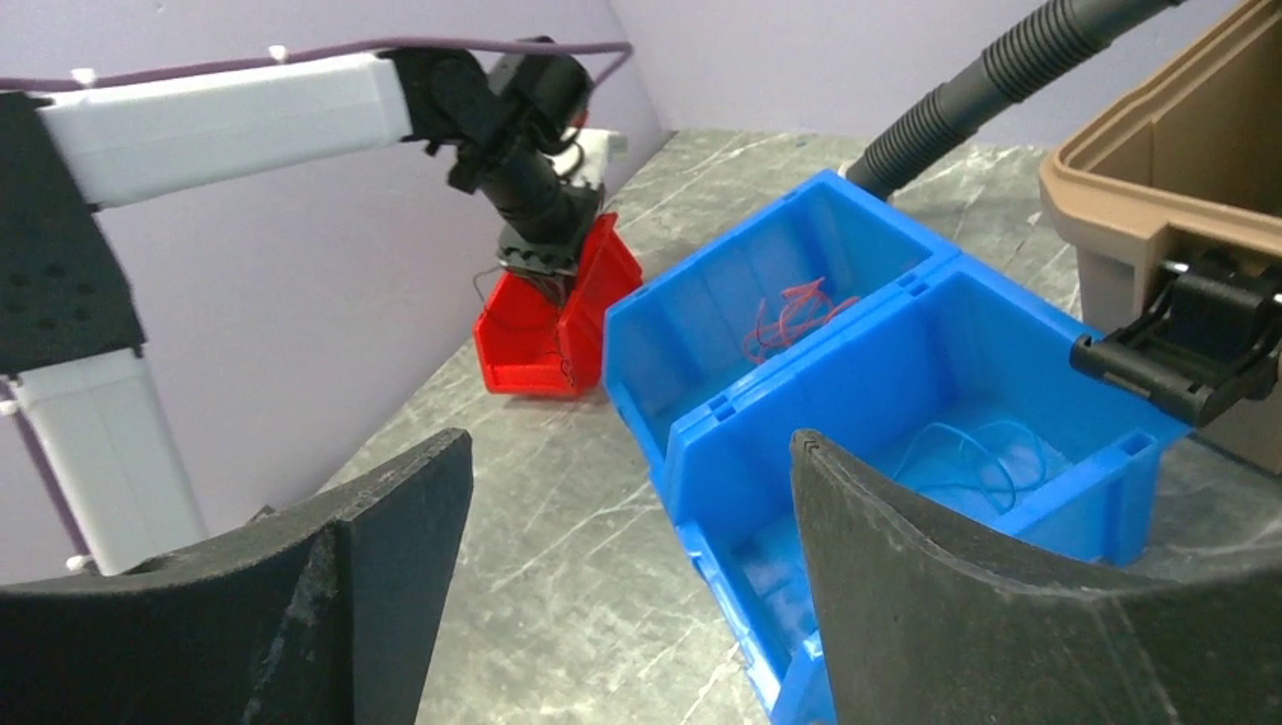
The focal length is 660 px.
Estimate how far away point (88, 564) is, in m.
0.350
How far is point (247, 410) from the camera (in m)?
0.692
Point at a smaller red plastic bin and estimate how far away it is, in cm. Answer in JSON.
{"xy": [535, 343], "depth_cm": 68.7}
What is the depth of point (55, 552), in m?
0.610
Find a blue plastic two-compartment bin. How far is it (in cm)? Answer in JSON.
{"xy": [932, 378], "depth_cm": 42.5}
